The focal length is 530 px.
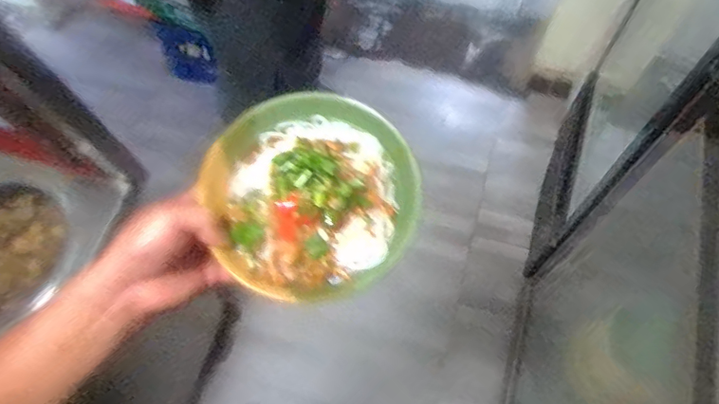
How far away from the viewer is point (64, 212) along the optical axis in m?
0.961

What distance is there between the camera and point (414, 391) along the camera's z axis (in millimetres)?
1483

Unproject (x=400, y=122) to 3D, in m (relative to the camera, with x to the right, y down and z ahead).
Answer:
(0.164, -0.315, 2.101)

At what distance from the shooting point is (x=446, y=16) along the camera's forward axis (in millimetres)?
2107

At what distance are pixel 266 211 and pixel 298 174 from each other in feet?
0.153

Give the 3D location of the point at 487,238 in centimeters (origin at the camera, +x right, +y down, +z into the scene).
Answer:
(40.2, 11.5, 166.7)

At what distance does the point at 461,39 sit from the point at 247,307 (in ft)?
4.245

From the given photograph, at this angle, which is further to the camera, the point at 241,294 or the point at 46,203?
the point at 241,294

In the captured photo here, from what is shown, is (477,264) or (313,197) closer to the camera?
(313,197)

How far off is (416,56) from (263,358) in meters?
1.278

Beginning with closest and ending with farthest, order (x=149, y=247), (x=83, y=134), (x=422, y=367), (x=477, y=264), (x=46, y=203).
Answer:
(x=149, y=247), (x=46, y=203), (x=83, y=134), (x=422, y=367), (x=477, y=264)

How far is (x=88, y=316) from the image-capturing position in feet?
1.369

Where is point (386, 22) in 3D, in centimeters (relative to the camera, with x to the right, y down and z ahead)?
(11.0, -73.3, 215.6)

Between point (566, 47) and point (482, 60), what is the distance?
1.224 ft

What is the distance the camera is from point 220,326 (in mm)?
1532

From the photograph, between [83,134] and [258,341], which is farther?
[258,341]

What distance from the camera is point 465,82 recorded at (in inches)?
79.99

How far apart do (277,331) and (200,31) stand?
0.977 m

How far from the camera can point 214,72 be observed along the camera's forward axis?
190.0cm

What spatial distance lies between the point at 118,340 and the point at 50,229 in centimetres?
65.7

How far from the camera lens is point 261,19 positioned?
5.105ft

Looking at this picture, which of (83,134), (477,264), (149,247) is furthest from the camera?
(477,264)

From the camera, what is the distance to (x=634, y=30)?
1.465 metres
